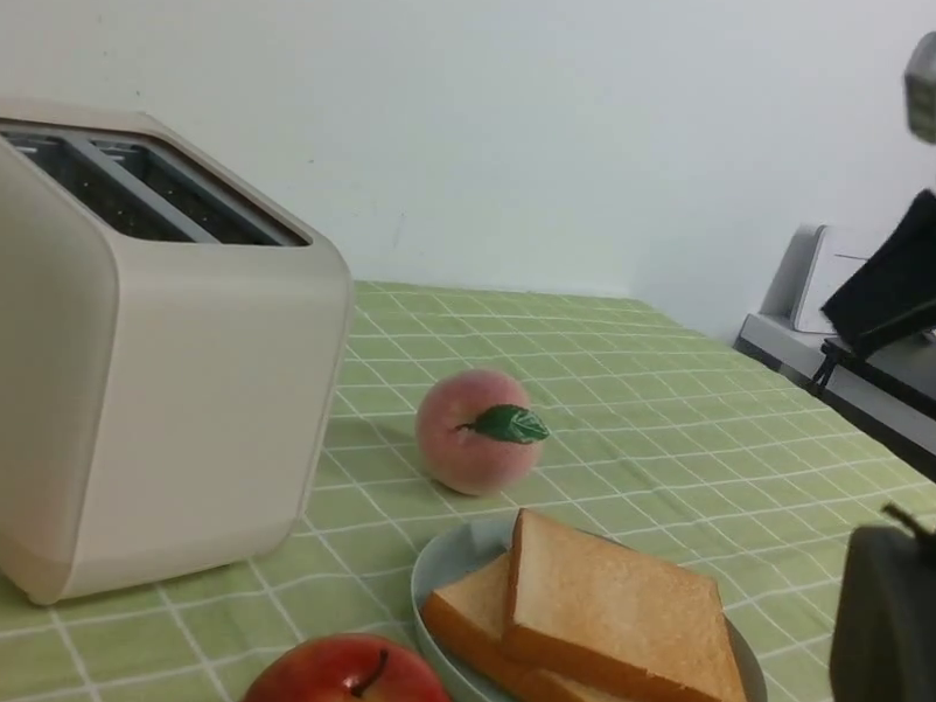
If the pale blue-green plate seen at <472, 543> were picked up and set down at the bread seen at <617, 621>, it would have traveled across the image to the right.
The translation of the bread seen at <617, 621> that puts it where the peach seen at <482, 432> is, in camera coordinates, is 7 centimeters left, 8 centimeters up and 11 centimeters forward.
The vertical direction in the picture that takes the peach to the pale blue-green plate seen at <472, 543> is down.
